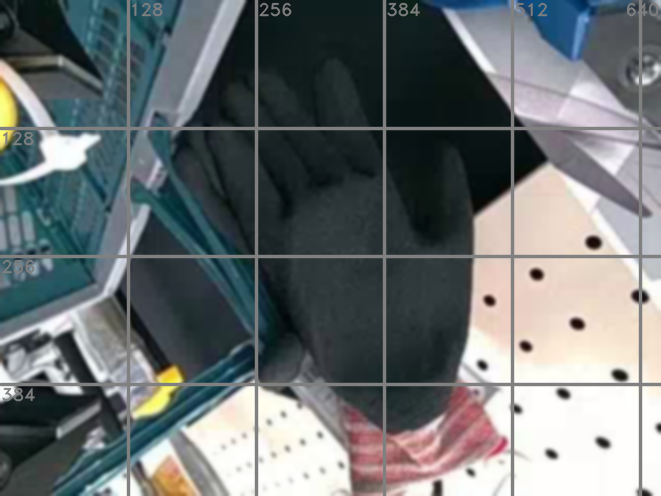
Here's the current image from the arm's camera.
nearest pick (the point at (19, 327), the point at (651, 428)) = point at (651, 428)
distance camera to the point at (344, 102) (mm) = 220
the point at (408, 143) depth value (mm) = 246
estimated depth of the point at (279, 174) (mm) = 213
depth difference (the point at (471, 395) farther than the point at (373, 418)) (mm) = 38
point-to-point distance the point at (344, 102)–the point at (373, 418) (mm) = 150
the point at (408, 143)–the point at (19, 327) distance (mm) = 266
